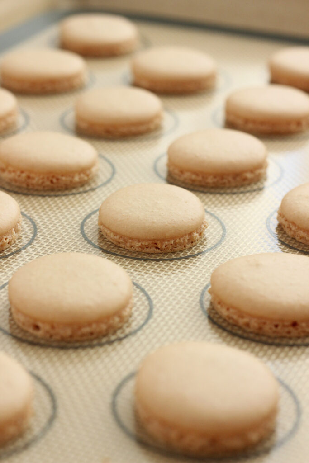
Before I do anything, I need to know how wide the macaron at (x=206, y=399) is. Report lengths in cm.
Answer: 3.8
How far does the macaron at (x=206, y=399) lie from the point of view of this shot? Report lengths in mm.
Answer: 246
